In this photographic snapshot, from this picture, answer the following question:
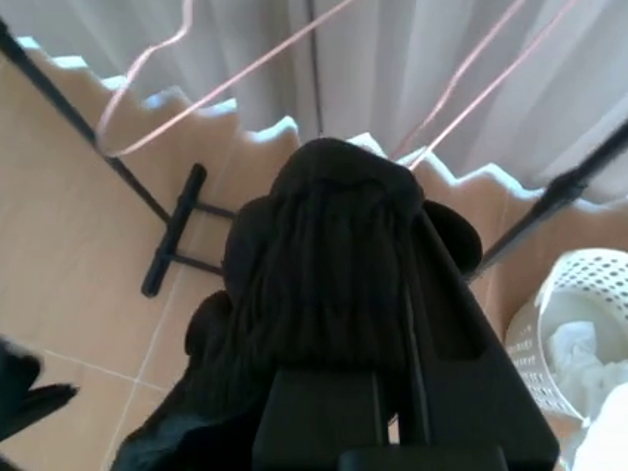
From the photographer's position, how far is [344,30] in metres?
0.976

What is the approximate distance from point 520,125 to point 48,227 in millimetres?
1347

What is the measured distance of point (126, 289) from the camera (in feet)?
4.488

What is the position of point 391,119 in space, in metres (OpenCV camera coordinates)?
(0.200, -0.297, 1.219)

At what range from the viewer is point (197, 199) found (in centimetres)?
143.6

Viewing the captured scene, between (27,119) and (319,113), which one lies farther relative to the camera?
(27,119)

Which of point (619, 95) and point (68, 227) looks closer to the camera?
point (619, 95)

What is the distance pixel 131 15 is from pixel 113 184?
1.611 feet

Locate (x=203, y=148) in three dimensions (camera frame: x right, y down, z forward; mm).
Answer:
(-336, -266, 1495)

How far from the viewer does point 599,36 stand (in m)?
0.861

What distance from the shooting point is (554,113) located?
42.53 inches

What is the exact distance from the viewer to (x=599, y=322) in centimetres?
124.5

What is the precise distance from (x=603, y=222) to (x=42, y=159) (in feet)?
5.579

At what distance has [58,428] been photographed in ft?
4.139

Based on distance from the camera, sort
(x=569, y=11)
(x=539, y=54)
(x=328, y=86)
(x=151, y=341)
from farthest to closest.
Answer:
(x=151, y=341)
(x=328, y=86)
(x=539, y=54)
(x=569, y=11)

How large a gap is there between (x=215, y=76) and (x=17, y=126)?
702mm

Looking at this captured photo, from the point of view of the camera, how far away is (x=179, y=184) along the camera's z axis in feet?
4.785

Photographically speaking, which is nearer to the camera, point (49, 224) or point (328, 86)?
point (328, 86)

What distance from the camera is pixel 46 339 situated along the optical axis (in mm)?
1333

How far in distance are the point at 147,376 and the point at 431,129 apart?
100.8 cm

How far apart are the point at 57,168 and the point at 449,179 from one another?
119.1 centimetres

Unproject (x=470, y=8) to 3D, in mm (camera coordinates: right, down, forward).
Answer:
(295, -428, 885)

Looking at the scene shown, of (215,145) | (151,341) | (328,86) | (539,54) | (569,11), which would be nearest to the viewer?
(569,11)
